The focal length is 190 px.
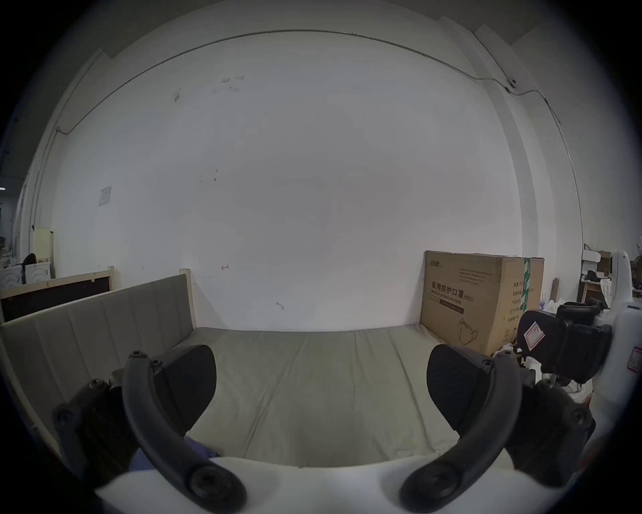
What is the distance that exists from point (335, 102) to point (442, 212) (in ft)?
3.470

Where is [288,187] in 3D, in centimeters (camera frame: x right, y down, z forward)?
(-18.9, -40.3, 103.6)

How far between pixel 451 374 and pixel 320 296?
1.049 m

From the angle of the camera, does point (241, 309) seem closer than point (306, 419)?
No

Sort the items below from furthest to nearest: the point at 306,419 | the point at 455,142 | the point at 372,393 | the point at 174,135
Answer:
the point at 455,142 → the point at 174,135 → the point at 372,393 → the point at 306,419

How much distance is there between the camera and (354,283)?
1.106 m

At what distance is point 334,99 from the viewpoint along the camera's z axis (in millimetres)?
1014

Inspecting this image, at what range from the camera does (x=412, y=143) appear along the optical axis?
1.070m

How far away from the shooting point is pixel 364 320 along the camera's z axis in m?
1.123

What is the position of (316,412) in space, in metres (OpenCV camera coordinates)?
(-0.014, 0.481, 0.465)

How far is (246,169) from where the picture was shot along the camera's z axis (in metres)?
1.007

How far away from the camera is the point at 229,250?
103.5 cm

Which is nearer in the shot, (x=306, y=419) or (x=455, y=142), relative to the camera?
(x=306, y=419)

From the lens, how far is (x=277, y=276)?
3.501ft

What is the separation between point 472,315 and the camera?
0.684 m

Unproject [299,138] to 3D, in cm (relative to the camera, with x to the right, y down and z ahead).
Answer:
(-13.2, -73.5, 101.8)

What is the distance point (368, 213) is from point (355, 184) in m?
0.193

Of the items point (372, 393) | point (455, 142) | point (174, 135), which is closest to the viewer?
point (372, 393)

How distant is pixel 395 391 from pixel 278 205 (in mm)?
1056

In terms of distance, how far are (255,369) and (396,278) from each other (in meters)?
0.937

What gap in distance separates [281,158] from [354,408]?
4.104 ft

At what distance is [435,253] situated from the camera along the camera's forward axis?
103.1 cm

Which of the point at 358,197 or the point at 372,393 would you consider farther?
the point at 358,197
